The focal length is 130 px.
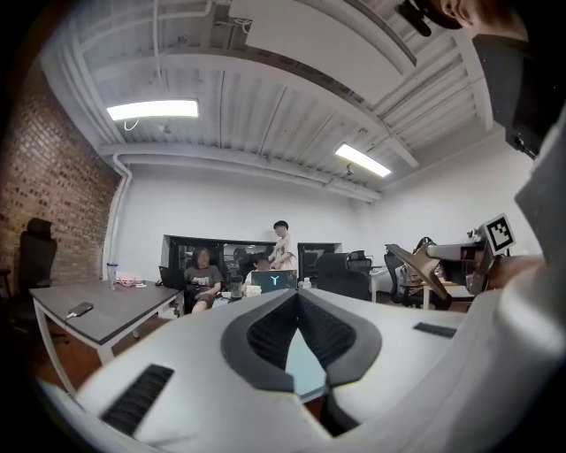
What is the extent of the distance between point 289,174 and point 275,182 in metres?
0.503

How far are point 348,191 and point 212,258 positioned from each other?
2.876 metres

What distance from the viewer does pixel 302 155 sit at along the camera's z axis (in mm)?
2252

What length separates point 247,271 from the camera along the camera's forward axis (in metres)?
1.659

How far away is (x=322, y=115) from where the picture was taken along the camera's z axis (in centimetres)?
146.4

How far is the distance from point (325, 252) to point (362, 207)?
1.530m

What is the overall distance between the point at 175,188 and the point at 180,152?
0.718m

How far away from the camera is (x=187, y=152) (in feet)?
4.592

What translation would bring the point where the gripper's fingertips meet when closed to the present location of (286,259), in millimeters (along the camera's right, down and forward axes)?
(-21, 464, 1773)

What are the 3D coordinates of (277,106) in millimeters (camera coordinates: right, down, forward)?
(-133, -1466, 1344)

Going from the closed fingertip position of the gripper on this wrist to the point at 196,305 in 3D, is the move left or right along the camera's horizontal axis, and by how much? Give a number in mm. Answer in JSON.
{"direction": "left", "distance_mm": 830}

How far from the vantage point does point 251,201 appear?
230.6 centimetres

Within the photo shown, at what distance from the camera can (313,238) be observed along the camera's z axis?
2.641 metres

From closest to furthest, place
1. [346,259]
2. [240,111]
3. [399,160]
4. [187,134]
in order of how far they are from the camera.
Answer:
[346,259]
[240,111]
[187,134]
[399,160]

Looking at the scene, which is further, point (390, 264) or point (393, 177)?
point (393, 177)

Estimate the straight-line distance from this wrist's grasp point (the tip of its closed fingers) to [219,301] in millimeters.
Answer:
1056

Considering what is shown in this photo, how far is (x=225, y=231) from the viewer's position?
6.701ft

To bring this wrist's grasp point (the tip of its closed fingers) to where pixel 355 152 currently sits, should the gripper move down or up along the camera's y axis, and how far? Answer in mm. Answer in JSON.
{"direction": "up", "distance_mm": 944}

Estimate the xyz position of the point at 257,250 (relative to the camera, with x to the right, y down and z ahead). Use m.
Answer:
(-0.533, 0.478, 2.302)

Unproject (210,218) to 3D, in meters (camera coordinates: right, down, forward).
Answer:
(-1.245, -0.094, 1.980)

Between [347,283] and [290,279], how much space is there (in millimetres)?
414

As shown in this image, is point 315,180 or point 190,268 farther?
point 315,180

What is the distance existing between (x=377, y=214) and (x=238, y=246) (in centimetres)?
311.3

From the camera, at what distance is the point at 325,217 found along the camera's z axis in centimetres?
285.9

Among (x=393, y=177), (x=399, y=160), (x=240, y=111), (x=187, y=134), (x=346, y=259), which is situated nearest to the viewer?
(x=346, y=259)

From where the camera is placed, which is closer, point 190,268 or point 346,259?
point 346,259

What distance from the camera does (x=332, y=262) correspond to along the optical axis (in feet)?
2.862
